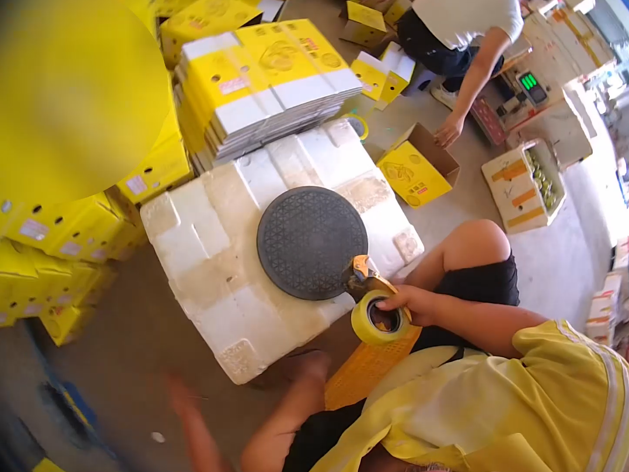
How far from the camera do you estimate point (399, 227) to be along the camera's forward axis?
0.658 m

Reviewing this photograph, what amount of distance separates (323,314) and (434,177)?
61.6cm

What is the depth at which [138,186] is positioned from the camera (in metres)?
0.433

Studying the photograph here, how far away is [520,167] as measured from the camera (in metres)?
0.965

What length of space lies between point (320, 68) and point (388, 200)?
0.380 metres

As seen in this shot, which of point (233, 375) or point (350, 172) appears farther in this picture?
point (350, 172)

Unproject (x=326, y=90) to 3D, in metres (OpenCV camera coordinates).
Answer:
(0.022, -0.333, 0.549)

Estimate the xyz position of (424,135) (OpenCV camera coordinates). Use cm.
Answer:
(39.8, -36.7, 86.9)

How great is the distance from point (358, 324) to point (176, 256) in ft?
1.246

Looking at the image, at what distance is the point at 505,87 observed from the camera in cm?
138.7

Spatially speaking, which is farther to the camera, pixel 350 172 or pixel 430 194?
pixel 430 194

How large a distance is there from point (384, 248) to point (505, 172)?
943 millimetres

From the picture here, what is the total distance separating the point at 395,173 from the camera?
36.76 inches

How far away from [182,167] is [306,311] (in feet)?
1.312

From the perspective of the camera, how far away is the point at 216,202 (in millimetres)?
541

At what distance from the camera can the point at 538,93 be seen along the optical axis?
0.977 m

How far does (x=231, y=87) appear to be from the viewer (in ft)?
1.562

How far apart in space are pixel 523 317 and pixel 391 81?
90.4 cm

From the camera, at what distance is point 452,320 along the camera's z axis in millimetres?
423

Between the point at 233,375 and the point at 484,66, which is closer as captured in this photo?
the point at 233,375

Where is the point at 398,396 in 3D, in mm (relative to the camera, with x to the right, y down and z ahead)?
(127, 256, 353)

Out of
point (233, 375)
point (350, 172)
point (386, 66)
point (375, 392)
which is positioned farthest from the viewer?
point (386, 66)

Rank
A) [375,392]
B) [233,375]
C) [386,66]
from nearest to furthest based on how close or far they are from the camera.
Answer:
[375,392]
[233,375]
[386,66]
